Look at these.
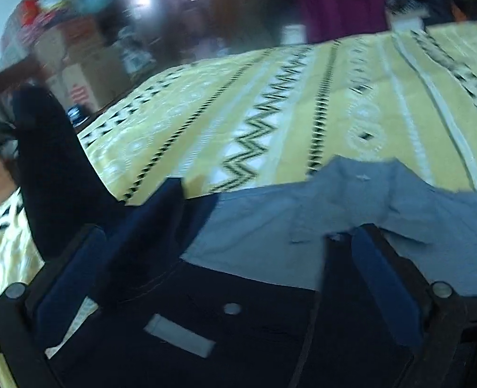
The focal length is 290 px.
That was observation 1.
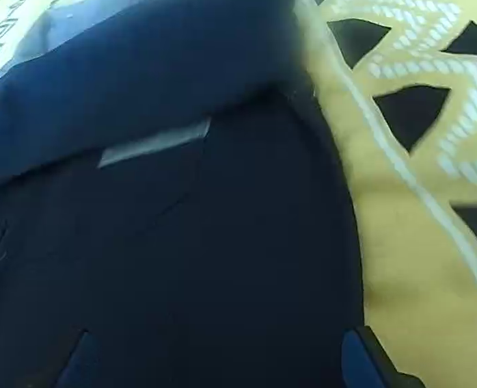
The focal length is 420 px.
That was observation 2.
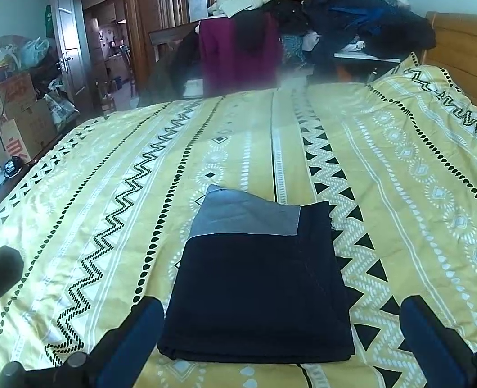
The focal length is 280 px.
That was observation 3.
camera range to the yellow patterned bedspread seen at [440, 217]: 17.5 inches
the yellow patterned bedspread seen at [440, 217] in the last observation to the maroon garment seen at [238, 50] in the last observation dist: 53.4 inches
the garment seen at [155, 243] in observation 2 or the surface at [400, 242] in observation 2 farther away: the garment seen at [155, 243] in observation 2
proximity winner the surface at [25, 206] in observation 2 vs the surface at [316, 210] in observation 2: the surface at [316, 210] in observation 2
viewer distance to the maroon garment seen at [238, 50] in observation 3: 55.7 inches
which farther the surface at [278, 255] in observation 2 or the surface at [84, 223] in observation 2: the surface at [84, 223] in observation 2
